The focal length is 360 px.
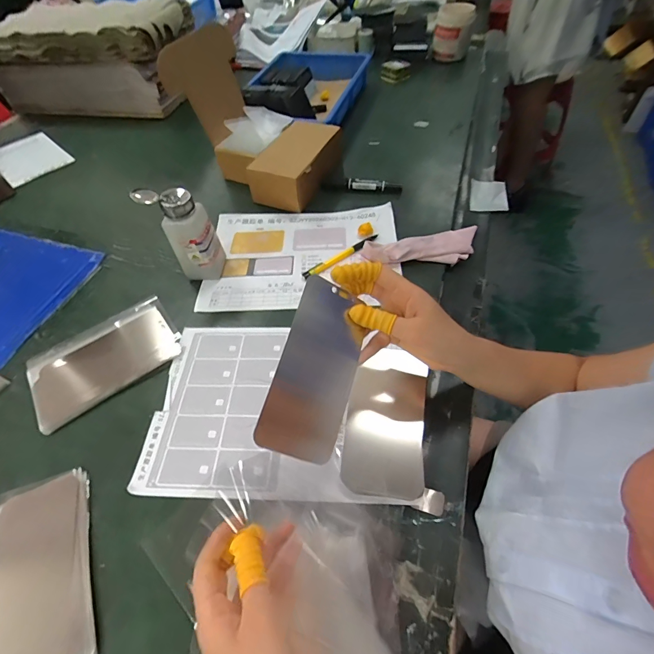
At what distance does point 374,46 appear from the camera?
0.918 meters

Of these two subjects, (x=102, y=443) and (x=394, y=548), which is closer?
(x=394, y=548)

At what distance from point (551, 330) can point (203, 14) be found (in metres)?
1.511

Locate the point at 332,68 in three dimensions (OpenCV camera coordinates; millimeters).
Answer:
(13, -627, 874)

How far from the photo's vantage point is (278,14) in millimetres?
1057

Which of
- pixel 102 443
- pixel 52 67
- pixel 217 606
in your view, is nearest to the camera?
pixel 217 606

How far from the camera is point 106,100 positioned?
0.861 m

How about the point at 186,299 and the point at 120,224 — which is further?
the point at 120,224

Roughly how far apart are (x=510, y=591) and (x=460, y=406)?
17.1cm

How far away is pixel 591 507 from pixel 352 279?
0.259m

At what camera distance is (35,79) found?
0.840 m

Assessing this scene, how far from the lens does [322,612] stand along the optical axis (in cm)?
30.4

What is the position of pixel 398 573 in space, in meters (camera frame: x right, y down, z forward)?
(0.063, 0.219, 0.320)

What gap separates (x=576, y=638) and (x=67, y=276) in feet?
2.341

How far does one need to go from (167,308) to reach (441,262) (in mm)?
399

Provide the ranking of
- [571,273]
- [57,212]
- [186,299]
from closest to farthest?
1. [186,299]
2. [57,212]
3. [571,273]

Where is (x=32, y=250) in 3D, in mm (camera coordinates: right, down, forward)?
(-493, -129, 604)

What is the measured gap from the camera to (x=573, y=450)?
0.296m

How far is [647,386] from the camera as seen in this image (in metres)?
0.250

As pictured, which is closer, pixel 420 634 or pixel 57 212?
pixel 420 634

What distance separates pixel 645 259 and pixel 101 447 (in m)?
1.915

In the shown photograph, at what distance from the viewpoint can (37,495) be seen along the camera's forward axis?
0.363m

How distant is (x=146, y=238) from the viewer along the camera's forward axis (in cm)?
59.6
